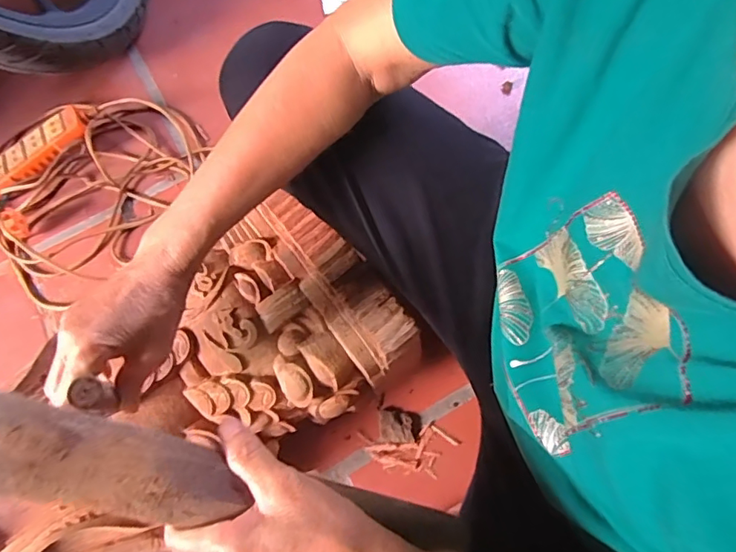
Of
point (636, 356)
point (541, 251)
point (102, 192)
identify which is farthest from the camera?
point (102, 192)

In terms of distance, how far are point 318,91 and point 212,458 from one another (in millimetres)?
257

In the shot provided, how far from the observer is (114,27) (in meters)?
0.88

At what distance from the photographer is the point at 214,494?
1.036ft

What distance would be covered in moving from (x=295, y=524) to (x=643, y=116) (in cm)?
27.4

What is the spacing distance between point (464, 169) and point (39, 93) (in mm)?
832

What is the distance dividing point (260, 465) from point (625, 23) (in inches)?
11.78

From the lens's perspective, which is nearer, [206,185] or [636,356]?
[636,356]

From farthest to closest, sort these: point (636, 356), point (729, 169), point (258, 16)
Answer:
point (258, 16)
point (636, 356)
point (729, 169)

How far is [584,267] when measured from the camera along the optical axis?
30.2 cm

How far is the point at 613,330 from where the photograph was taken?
0.30 m

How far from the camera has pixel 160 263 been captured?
38.5 cm

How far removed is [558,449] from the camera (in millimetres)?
337

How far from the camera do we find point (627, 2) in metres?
0.22

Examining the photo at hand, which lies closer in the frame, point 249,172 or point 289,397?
point 249,172

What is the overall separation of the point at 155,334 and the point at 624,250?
0.31 m

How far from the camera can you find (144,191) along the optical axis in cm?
83.0

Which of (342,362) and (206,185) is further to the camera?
(342,362)

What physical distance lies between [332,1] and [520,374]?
2.815ft

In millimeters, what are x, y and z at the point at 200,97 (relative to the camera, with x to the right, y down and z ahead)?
(-294, -312, 905)

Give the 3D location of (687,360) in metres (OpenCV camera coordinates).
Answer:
(0.142, 0.038, 0.237)

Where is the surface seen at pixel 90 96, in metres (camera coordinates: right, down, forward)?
(-0.492, -0.317, 0.913)

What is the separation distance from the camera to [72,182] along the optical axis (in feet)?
2.71
